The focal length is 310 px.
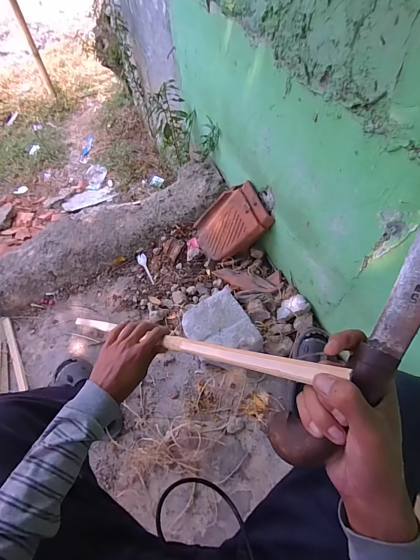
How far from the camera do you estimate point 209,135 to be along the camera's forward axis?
1258 millimetres

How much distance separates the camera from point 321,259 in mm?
863

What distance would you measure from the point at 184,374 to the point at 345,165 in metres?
0.758

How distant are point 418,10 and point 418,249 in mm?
395

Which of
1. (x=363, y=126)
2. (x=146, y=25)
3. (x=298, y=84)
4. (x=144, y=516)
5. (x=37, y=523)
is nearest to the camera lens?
(x=37, y=523)

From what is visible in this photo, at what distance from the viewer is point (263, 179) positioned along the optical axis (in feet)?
3.287

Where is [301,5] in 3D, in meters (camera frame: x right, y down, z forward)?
(0.182, -0.545, 0.606)

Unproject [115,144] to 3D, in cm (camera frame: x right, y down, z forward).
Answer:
(-76.5, -110.3, 247.9)

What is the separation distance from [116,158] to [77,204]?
18.23 inches

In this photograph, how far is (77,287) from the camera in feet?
3.929

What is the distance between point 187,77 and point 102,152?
138.6 cm

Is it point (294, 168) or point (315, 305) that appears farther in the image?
point (315, 305)

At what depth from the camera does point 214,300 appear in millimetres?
1025

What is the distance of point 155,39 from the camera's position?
151.9 centimetres

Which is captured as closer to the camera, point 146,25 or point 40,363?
point 40,363

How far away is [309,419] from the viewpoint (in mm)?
270

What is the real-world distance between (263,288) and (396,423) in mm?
836

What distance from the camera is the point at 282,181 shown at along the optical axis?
0.899m

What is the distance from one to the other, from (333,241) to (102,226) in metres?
0.915

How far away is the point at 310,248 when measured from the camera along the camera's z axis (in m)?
0.891

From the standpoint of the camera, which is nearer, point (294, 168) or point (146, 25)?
point (294, 168)

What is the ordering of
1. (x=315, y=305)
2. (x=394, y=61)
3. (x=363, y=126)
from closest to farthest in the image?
(x=394, y=61) < (x=363, y=126) < (x=315, y=305)

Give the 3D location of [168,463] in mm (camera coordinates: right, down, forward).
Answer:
(-115, 510, 848)
